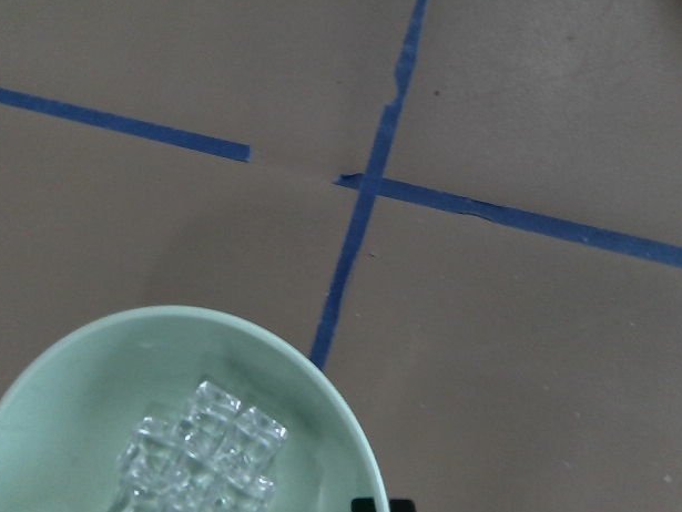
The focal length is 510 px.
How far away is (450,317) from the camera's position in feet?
0.87

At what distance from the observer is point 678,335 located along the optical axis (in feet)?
0.81

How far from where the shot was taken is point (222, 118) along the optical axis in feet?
0.98

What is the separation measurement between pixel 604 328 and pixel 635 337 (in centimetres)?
1.5

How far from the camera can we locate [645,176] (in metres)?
0.26

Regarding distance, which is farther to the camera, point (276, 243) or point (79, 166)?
point (79, 166)

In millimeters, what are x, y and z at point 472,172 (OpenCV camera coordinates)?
(70, -44, 270)

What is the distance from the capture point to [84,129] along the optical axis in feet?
1.02

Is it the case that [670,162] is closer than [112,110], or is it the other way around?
[670,162]

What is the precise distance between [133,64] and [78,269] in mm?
129

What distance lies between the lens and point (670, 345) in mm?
247

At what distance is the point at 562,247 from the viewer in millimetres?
259

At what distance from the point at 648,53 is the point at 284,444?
262mm

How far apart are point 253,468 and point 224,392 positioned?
0.03 metres

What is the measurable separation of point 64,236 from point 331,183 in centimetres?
16.4

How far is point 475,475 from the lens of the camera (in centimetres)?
25.3

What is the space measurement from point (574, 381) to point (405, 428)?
3.40 inches

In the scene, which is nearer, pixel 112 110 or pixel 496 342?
pixel 496 342

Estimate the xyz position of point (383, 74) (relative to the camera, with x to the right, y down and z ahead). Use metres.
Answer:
(0.023, -0.101, 0.285)

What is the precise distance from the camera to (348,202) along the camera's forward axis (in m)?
0.28

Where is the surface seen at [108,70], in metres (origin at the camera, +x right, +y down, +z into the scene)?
(-0.143, -0.114, 0.314)
